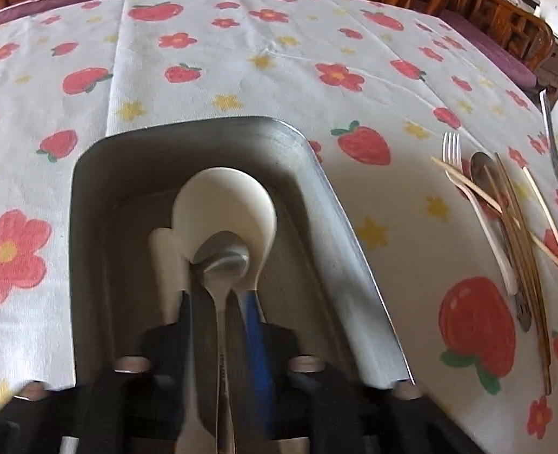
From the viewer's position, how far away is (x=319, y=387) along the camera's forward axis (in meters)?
0.074

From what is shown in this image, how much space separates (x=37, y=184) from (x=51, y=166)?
0.061 ft

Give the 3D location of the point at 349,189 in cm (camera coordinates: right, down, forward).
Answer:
(5.1, -2.6, 23.5)

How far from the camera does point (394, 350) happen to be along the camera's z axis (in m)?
0.122

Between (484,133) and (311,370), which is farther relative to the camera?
(484,133)

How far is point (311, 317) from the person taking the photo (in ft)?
0.575

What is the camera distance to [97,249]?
155mm

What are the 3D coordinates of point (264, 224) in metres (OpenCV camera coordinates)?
(-0.007, -0.001, 0.170)

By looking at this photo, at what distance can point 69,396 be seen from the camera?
62 mm

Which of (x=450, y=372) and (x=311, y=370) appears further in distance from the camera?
(x=450, y=372)

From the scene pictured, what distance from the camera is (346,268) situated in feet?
0.506

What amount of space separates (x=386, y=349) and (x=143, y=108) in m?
0.247

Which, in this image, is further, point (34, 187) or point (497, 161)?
point (497, 161)

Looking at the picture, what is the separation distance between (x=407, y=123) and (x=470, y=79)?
24.4 cm

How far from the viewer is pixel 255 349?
91mm

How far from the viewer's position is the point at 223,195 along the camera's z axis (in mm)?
172

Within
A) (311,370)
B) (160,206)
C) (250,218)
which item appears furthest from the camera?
(160,206)

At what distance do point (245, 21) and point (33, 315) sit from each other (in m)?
0.411

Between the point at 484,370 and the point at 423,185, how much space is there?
149mm

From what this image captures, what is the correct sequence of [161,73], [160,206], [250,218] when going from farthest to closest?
[161,73], [160,206], [250,218]

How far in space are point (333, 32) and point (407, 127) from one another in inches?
7.97

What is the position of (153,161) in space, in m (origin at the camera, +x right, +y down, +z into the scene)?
(-0.068, -0.036, 0.172)

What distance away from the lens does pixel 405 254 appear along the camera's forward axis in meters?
0.213
